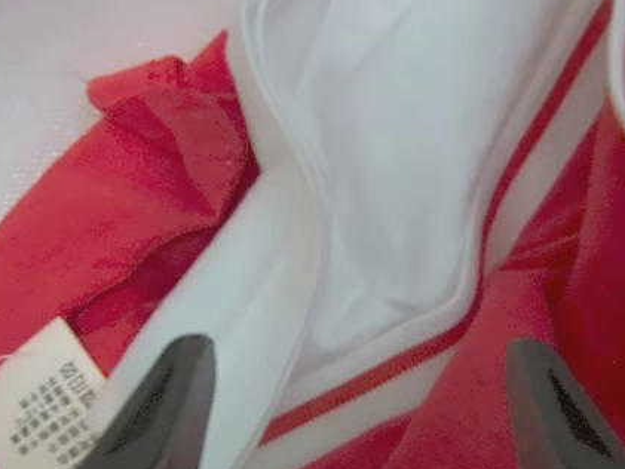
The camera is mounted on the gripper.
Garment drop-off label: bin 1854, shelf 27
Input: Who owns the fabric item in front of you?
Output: I can't tell who owns it from the photo.
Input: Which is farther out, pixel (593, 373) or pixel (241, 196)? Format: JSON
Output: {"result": "pixel (241, 196)"}
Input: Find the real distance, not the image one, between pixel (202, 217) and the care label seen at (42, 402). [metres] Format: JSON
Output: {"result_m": 0.047}
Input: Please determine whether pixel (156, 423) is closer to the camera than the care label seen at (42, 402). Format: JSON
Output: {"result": true}
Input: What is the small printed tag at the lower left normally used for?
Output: A tag like that is normally used to give information about a garment, such as its size or how to wash it.
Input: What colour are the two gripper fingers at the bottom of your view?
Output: The two gripper fingers are dark grey.
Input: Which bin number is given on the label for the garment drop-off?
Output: Bin 1854.
